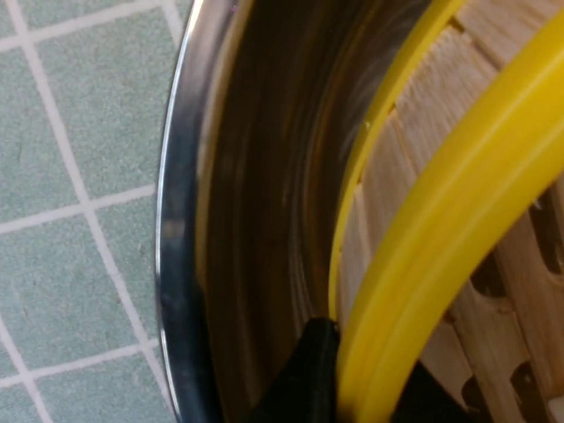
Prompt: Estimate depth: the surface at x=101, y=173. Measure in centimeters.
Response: Looks like 16.7 centimeters.

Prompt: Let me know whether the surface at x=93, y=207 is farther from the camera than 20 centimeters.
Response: No

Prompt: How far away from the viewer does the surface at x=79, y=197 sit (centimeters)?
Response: The camera is 16.7 centimeters from the surface at x=79, y=197.

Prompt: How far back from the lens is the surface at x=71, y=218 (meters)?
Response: The camera is 0.168 meters from the surface at x=71, y=218.

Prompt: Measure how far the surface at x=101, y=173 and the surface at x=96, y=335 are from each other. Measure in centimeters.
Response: Somewhere around 5.2 centimeters.

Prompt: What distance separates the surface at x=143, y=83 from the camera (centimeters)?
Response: I'd estimate 16.4 centimeters.

